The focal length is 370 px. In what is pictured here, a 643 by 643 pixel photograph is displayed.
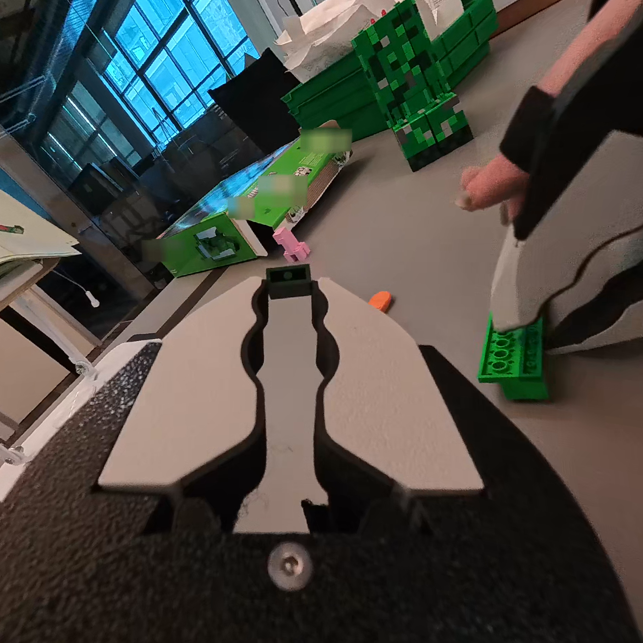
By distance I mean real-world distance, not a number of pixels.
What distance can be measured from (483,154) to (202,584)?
1.338 ft

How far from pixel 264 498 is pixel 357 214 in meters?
0.319

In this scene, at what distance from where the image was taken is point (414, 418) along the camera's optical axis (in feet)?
0.256

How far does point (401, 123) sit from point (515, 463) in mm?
422

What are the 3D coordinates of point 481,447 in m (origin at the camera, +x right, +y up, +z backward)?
(0.029, -0.023, -0.074)

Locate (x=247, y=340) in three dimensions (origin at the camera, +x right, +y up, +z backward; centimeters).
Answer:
(-2.0, -0.5, -9.5)

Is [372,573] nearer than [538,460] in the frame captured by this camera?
Yes

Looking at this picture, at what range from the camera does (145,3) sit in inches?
153.44

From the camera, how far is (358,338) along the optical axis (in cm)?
9.9

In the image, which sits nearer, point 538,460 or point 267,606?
point 267,606

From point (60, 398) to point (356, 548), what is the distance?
614 mm

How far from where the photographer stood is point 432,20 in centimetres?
51.9

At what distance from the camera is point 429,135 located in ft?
1.307

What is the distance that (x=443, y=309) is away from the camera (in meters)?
0.239

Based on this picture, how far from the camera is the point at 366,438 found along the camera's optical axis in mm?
73

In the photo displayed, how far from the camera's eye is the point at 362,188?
18.60 inches

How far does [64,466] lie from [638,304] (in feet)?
0.583

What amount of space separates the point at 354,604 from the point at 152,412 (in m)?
0.049

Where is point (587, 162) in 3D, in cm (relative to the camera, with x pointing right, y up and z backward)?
(7.8, 4.8, -11.7)

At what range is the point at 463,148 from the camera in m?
0.400
